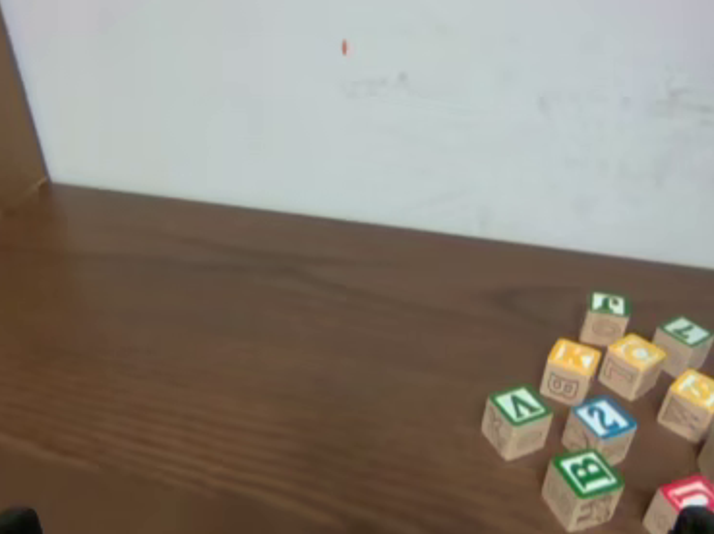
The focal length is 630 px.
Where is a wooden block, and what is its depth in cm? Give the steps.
Pixel: (602, 426)
Edges: (570, 417), (630, 437)
Size in the image = sqrt((630 - 570)^2 + (437 - 417)^2) = 63 px
Actual size ≈ 3.6 cm
Distance = focal length * actual size / size in the image = 630 * 3.6 / 63 = 36.0 cm
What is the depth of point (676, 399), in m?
0.400
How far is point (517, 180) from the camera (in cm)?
57.9
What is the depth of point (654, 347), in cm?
43.3
